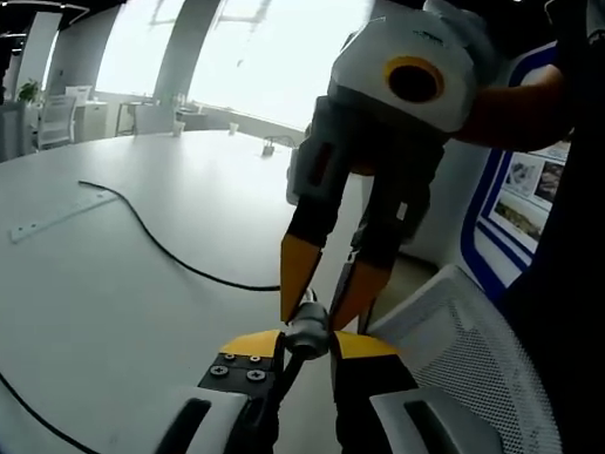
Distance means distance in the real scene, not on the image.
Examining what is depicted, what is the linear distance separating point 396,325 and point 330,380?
12.6 centimetres

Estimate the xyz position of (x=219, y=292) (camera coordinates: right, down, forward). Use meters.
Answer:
(-0.121, 0.097, 0.341)

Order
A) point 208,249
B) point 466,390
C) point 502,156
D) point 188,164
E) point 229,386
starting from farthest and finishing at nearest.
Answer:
point 502,156
point 188,164
point 208,249
point 466,390
point 229,386

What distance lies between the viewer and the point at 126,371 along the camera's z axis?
0.177 meters

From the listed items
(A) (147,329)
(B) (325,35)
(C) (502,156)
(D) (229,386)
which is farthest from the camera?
(B) (325,35)

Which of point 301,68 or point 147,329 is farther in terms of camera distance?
point 301,68

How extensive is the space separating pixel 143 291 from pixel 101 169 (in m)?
0.550

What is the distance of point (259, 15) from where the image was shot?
6.750 ft

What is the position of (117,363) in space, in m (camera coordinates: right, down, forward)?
(-0.197, 0.147, 0.180)

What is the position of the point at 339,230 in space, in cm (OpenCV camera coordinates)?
(10.3, 1.0, 68.5)

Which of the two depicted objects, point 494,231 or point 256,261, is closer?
point 256,261

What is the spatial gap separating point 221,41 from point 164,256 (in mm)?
3084

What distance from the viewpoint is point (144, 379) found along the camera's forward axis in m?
0.180

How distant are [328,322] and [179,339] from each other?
0.212m

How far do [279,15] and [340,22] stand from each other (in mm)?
708

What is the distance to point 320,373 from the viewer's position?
0.869 ft

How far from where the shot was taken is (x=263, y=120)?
2432 millimetres

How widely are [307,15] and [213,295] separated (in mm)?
2858

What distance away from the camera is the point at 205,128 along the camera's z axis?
8.669 ft

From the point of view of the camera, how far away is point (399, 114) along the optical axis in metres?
0.117

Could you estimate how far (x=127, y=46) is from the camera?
2.510m

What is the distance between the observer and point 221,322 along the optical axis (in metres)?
0.294

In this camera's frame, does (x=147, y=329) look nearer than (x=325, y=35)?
Yes
